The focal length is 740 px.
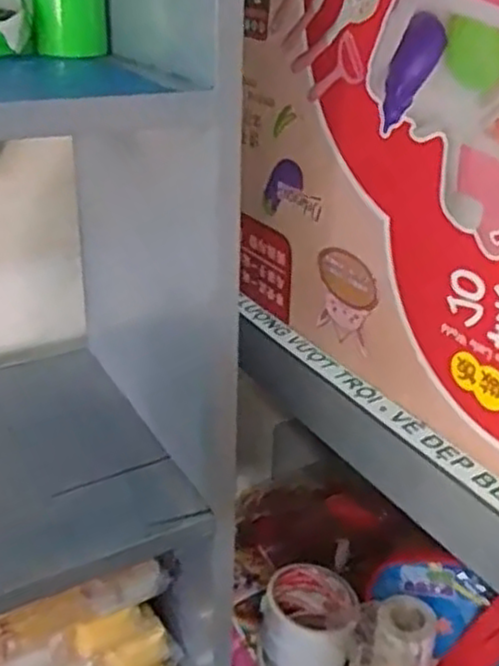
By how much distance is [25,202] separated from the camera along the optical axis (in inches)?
27.70

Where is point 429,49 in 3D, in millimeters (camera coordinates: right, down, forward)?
(105, -165, 413)

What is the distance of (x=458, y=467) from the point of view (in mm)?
461

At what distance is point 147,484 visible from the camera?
58.0 cm

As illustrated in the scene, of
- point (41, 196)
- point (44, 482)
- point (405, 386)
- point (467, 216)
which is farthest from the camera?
point (41, 196)

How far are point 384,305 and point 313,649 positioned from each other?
0.363 m

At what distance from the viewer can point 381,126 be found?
0.460m

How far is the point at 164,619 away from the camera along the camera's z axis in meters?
0.698

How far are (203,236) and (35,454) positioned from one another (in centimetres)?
26.7

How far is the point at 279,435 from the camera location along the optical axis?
41.54 inches

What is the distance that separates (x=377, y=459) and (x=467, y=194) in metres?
0.221

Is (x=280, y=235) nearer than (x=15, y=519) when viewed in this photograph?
No

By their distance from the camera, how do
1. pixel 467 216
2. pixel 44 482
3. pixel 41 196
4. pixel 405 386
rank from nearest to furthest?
pixel 467 216 < pixel 405 386 < pixel 44 482 < pixel 41 196

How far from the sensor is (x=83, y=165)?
0.674 metres

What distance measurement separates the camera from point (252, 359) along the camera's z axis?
648mm

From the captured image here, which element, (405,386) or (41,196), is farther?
(41,196)

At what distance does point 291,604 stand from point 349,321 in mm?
355

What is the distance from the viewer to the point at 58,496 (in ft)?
1.836

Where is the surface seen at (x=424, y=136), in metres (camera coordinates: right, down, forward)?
(0.106, -0.120, 0.435)

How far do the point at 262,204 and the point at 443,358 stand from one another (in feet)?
0.700

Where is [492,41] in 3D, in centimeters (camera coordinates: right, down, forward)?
(13.1, -15.7, 37.9)

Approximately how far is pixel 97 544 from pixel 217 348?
32.5cm
